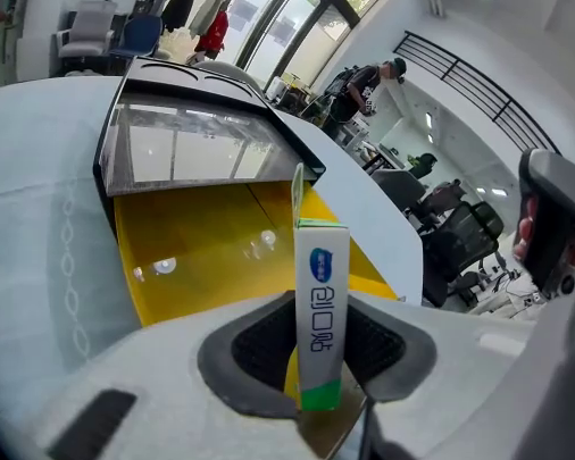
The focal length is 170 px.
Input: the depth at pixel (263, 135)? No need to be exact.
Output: 0.21 m
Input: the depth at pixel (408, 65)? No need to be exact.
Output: 2.46 m
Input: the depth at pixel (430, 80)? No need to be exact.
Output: 2.27 m
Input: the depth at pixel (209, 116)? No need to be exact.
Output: 0.17 m
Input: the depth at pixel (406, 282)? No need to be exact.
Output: 0.29 m
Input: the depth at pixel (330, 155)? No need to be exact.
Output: 0.52 m
